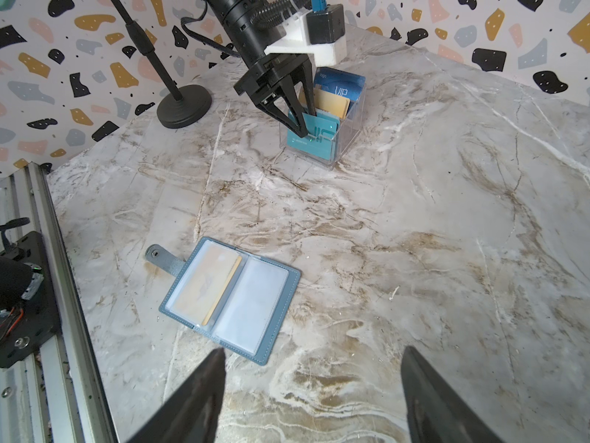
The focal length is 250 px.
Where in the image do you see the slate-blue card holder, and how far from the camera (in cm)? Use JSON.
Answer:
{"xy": [265, 306], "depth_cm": 29.3}

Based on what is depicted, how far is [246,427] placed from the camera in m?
0.25

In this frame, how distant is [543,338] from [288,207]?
0.31m

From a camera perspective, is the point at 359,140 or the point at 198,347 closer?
the point at 198,347

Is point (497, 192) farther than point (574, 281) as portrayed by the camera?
Yes

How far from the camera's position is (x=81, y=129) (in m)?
0.59

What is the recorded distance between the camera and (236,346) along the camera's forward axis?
0.28m

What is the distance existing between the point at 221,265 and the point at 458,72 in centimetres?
49.5

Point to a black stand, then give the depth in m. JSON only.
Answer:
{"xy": [183, 105], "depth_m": 0.519}

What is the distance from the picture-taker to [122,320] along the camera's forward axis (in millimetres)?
339

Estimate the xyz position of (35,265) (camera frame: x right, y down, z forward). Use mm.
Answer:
(-378, 60, 395)

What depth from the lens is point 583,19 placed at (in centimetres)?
30.0

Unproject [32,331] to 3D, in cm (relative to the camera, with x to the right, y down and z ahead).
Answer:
(-33.6, 13.2, 34.8)

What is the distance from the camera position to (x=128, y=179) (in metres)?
0.47

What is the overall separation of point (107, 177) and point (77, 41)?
0.859ft

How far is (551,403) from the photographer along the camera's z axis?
200 mm

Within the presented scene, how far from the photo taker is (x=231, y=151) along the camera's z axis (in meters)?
0.45

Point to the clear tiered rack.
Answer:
[342, 141]

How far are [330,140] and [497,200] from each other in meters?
0.23

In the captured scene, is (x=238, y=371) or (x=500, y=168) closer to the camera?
(x=238, y=371)
